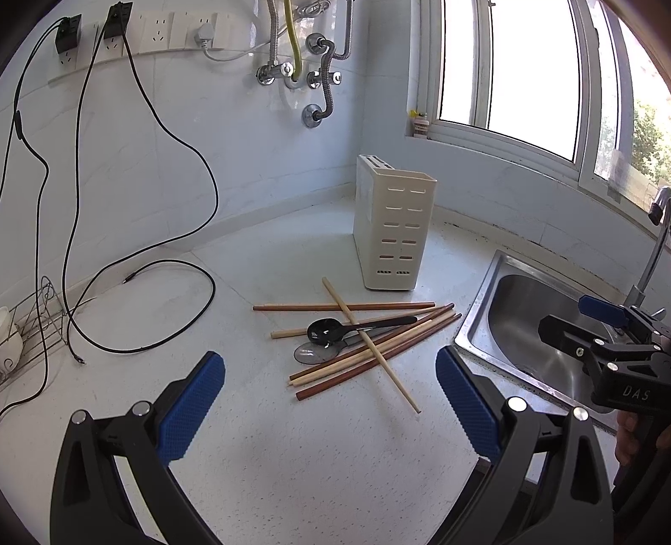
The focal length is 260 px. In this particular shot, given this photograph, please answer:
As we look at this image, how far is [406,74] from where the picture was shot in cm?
55.7

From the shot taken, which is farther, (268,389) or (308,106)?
(308,106)

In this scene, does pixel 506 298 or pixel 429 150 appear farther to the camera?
pixel 429 150

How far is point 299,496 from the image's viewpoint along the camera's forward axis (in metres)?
0.146

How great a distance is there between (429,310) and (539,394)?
19.8 centimetres

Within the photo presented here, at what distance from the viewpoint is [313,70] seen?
49.9 centimetres

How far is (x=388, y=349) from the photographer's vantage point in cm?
28.4

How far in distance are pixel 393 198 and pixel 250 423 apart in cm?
28.8

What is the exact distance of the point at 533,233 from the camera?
52.0 cm

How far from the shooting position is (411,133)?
660 mm

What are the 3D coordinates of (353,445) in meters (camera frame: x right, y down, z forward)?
(0.016, 0.148, 0.188)

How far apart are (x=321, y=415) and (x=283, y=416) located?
0.034 metres

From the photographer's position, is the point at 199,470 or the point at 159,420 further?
the point at 199,470

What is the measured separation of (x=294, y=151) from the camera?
0.581 meters

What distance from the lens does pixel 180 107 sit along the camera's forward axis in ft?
1.082

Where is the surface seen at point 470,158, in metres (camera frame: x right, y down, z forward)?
(0.348, -0.297, 0.562)

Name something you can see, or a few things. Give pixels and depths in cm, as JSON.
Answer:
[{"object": "grey spoon", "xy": [312, 352], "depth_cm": 27.2}, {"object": "black spoon", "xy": [324, 330], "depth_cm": 28.7}]

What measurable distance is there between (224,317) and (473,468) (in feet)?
1.089
